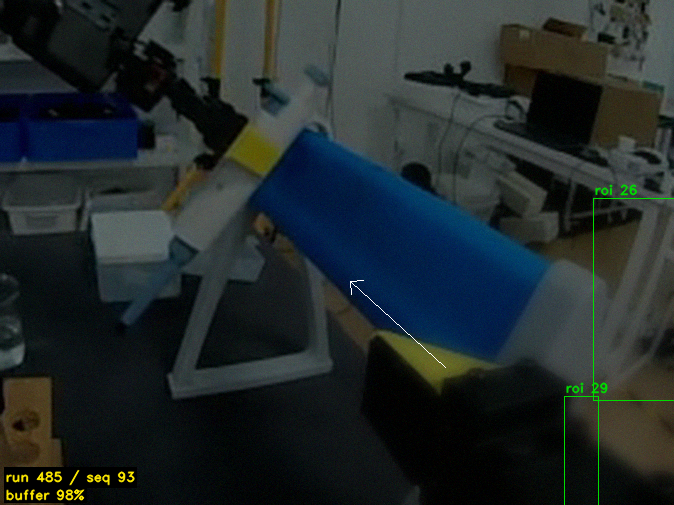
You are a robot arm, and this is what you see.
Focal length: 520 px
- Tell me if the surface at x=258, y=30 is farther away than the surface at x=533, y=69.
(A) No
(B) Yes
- (A) No
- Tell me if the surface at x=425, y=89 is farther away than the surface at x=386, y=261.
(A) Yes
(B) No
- (A) Yes
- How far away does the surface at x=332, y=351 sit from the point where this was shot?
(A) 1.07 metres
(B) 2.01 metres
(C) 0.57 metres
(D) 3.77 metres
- (C) 0.57 metres
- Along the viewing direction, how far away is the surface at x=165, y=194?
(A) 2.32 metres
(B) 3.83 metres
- (A) 2.32 metres
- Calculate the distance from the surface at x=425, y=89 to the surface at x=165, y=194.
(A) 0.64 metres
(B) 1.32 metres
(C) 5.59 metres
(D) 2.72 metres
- (B) 1.32 metres
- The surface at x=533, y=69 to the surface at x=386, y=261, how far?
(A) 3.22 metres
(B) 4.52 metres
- (A) 3.22 metres
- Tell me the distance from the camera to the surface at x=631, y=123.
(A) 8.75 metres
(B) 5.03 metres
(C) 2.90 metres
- (C) 2.90 metres
